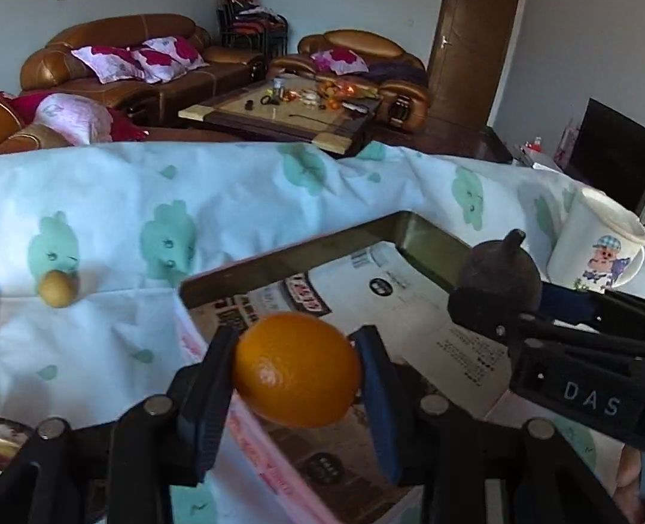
Judging from the image, how far is the orange at (298,368) from the spot at pixel (32,171)? (Unit: m) Leave out the unit. 0.26
Judging from the image, how far is the spot at pixel (334,106) from the counter at (97,192)? (Unit: m) Leave out the unit. 1.82
Judging from the image, how far is the spot at pixel (361,520) from the spot at pixel (25,73)? (Unit: m) Leave out the unit. 2.73
Judging from the image, how far is the spot at pixel (532,73) from the spot at pixel (21,26)? (Unit: m) Leave out the unit. 4.41
